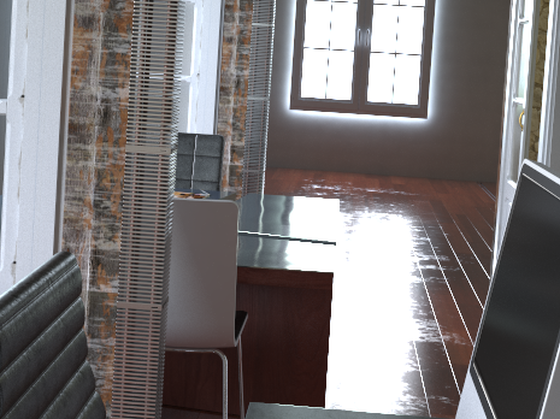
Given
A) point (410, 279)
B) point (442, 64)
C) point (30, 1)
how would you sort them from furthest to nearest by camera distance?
point (442, 64) → point (410, 279) → point (30, 1)

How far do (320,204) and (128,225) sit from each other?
232cm

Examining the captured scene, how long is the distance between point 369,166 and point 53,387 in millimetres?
10966

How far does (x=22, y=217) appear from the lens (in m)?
2.73

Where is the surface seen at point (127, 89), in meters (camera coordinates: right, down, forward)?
(-0.38, -0.30, 2.65)

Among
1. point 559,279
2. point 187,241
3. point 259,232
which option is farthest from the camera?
point 259,232

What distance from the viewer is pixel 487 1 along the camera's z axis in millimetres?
11987

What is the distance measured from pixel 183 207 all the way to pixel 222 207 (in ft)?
0.36

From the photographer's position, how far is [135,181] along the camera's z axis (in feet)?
8.72

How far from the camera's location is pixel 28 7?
2661mm

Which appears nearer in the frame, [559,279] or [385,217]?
[559,279]

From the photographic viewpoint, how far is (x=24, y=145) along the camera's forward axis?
8.86 feet

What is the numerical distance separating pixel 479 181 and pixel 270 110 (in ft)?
8.37

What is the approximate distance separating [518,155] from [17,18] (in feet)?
11.5

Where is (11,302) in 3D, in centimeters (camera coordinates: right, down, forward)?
(-33, 11, 134)

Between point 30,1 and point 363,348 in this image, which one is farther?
point 363,348

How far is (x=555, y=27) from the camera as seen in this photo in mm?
4688

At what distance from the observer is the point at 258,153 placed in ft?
19.1

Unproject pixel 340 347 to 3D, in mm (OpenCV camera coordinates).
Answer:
(279, 634, 5018)

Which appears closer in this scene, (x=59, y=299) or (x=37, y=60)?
(x=59, y=299)

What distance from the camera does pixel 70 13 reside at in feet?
8.73

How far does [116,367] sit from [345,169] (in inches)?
384

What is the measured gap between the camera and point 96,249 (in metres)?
2.72
